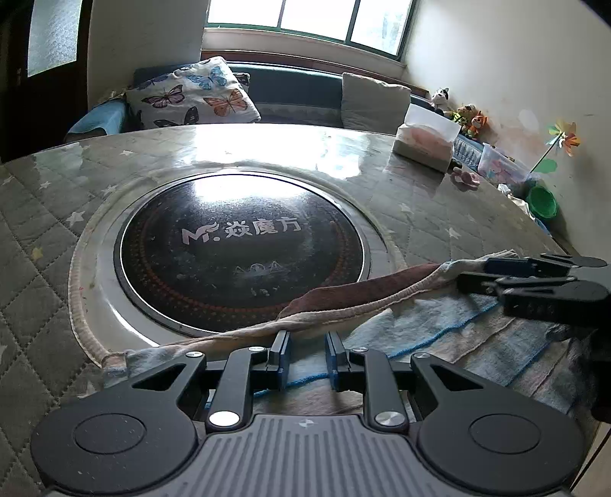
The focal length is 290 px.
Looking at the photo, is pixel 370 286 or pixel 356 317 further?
pixel 370 286

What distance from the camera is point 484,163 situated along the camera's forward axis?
1.626 metres

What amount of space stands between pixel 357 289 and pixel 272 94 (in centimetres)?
180.1

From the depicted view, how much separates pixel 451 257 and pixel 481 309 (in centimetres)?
8.6

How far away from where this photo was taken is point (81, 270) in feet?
0.588

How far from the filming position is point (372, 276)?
0.240 meters

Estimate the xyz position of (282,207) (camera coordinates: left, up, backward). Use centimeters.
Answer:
(2.8, 6.3, -29.5)

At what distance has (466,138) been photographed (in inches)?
71.66

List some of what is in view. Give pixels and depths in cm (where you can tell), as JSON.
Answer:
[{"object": "green bowl", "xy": [542, 201], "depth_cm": 137.5}, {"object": "table", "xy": [46, 237]}, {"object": "black round hob", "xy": [241, 249], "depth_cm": 23.7}, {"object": "butterfly cushion", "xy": [191, 96], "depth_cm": 115.0}, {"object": "tissue box", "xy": [424, 142], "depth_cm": 49.1}]

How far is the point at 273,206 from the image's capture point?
0.293m

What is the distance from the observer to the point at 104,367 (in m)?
0.123

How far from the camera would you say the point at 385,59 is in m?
2.268

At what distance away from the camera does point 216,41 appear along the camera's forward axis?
1685 millimetres

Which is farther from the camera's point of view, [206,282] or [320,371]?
[206,282]

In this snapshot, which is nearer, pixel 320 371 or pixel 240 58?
pixel 320 371

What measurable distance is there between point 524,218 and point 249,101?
1419mm

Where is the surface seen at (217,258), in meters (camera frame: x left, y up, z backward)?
(0.074, 0.007, -0.224)

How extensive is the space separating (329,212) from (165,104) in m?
1.298
